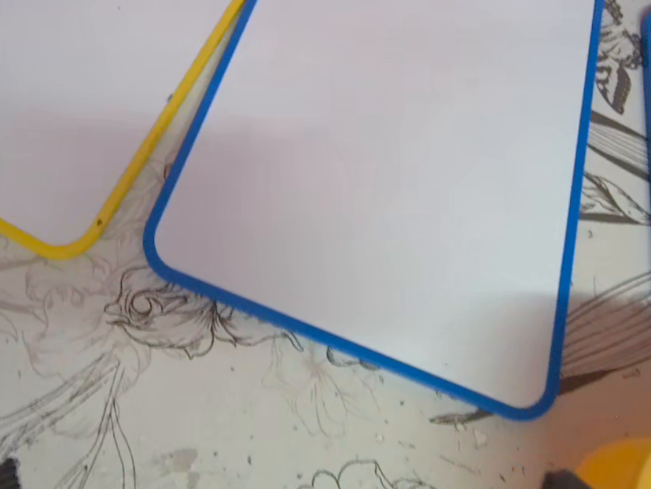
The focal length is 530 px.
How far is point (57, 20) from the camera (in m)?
0.298
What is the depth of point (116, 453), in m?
0.227
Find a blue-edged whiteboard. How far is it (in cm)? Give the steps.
Location: (369, 196)
Edges: (225, 53), (578, 195)
Size in pixels = √((578 − 225)² + (195 − 53)²) = 380 px
True size ≈ 21.2 cm
Depth = focal length × true size ÷ size in pixels = 530 × 21.2 ÷ 380 = 29.6 cm
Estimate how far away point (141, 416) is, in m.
0.233
